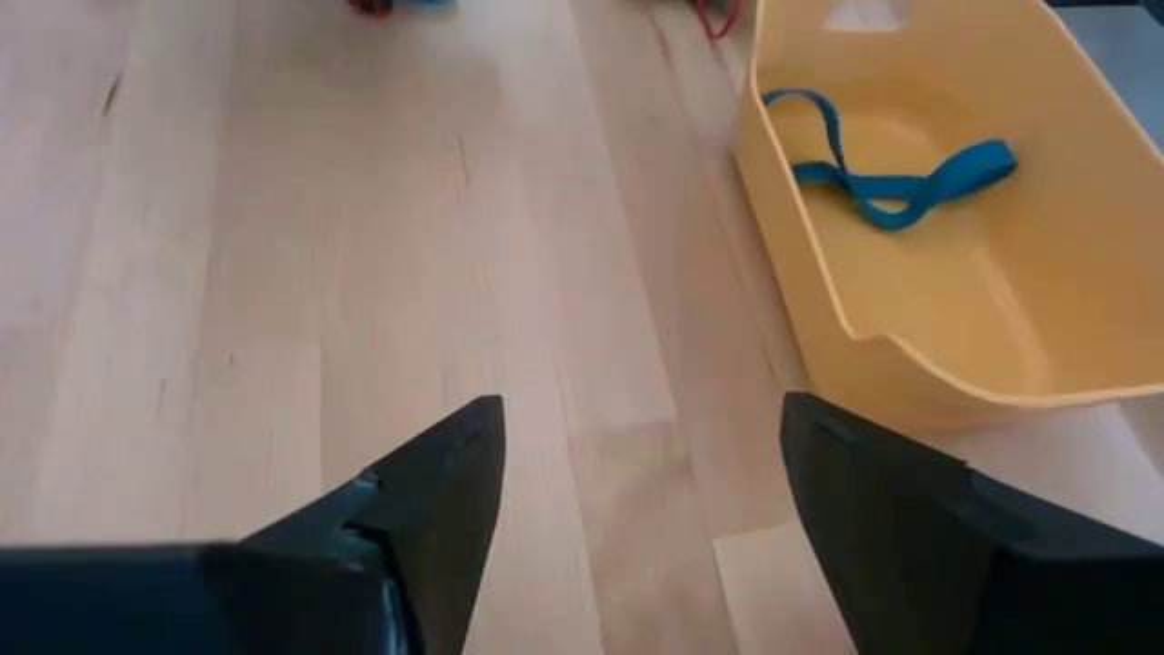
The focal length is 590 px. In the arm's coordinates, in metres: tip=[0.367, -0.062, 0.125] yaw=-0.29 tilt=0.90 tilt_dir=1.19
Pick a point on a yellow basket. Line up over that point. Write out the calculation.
Yellow basket: pixel (975, 317)
Spot straight below the gripper: (569, 548)
Offset right in the image ~ 0.194 m
Offset up in the image ~ 0.107 m
Image right, in the arm's axes = (cos(yaw), sin(yaw)) = (cos(-0.29), sin(-0.29)) = (0.958, -0.286)
Image up, in the arm's axes = (-sin(yaw), cos(yaw)) = (0.286, 0.958)
Move = offset right * image right + offset up * image up = 0.194 * (0.958, -0.286) + 0.107 * (0.286, 0.958) = (0.216, 0.047) m
Goal = tip + move = (0.367, -0.062) + (0.216, 0.047) = (0.583, -0.015) m
Distance to move = sqrt(0.216**2 + 0.047**2) = 0.221 m
Lined up before moving (within 0.02 m)? 0.221 >= 0.02, so no
